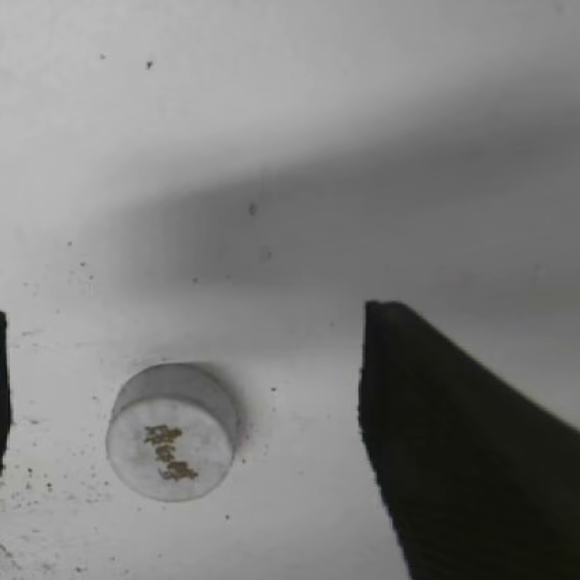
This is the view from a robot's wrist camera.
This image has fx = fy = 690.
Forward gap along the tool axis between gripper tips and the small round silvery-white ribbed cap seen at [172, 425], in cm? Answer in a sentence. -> Only counting the approach direction, the small round silvery-white ribbed cap seen at [172, 425] is forward of the fingertip plane by 2.0 cm.
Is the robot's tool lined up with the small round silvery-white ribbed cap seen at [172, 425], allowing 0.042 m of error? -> Yep.
